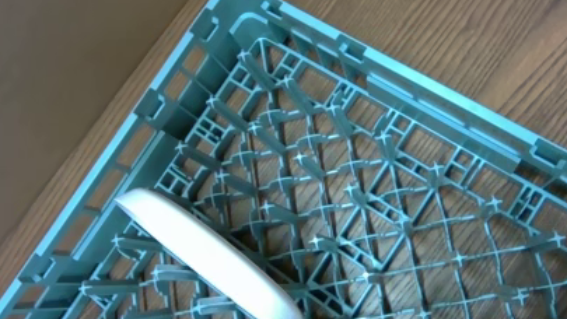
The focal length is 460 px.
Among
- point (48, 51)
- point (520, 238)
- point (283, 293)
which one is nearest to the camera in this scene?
point (283, 293)

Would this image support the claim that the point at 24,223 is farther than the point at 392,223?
Yes

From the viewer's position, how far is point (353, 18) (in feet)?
1.71

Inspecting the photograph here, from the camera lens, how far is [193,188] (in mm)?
517

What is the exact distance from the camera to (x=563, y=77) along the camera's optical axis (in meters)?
0.43

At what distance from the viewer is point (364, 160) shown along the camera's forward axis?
1.529 feet

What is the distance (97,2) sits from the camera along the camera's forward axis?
0.50 meters

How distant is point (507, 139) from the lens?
0.35 meters

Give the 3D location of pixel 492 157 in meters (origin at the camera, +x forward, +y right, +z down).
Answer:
(0.404, 0.193, -0.002)

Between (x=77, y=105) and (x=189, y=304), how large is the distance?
0.27m

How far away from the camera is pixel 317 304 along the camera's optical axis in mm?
446

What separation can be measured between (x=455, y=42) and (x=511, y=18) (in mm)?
62

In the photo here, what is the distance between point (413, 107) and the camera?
0.42m

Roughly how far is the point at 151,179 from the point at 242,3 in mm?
215

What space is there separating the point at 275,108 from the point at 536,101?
0.28 m

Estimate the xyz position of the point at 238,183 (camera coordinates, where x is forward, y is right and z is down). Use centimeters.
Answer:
(49.7, -4.7, 2.7)

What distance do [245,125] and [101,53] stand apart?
7.41 inches

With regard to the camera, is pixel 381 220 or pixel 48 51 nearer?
pixel 381 220

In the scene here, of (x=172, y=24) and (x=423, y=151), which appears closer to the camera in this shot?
(x=423, y=151)

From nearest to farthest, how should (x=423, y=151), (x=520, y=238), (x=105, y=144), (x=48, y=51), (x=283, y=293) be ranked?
(x=283, y=293) < (x=520, y=238) < (x=423, y=151) < (x=48, y=51) < (x=105, y=144)

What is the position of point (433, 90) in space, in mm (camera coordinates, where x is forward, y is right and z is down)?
(364, 122, -56)

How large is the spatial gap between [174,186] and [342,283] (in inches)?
8.54

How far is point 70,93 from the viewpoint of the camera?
544 mm
